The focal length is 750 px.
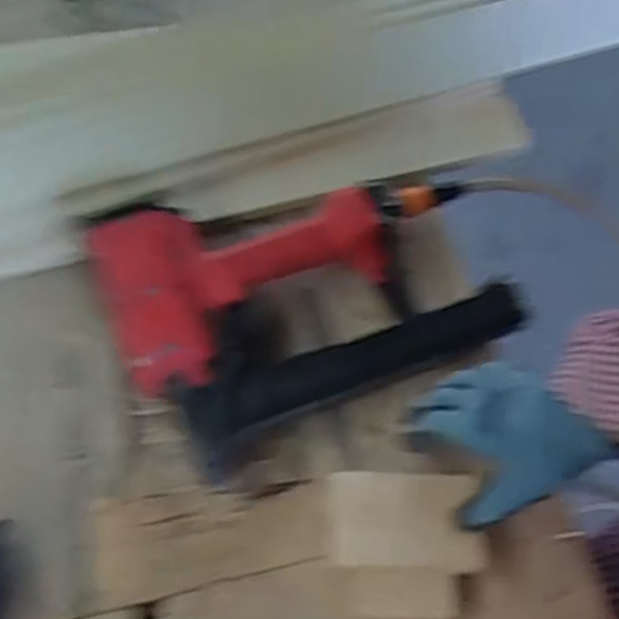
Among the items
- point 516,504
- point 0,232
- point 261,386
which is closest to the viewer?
point 516,504

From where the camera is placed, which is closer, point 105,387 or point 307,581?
point 307,581

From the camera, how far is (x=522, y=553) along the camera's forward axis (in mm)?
544

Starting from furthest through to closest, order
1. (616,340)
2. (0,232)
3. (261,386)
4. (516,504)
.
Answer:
(0,232), (261,386), (516,504), (616,340)

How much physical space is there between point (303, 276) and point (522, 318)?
0.618 feet

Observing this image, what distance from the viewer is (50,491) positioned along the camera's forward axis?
588 mm

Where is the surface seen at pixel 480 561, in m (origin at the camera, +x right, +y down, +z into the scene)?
(0.119, 0.176, 0.524)

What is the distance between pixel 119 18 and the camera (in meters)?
0.895

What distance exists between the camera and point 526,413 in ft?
1.626

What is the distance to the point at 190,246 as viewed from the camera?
61.8 cm

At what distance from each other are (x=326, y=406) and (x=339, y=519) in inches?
3.81

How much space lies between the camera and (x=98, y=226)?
61.0 cm

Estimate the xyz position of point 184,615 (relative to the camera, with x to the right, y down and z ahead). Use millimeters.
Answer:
(-88, 217, 535)

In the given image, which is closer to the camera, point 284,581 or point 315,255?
point 284,581

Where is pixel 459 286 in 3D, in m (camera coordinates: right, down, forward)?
(0.137, -0.021, 0.685)

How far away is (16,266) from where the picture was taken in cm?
66.6

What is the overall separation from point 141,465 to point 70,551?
0.080 m

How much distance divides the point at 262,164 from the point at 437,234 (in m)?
0.179

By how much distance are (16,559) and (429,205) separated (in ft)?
1.447

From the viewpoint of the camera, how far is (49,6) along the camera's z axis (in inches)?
34.69

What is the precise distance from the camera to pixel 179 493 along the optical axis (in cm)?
58.2

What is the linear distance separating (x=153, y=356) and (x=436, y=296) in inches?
10.07

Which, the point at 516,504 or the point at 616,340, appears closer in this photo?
the point at 616,340
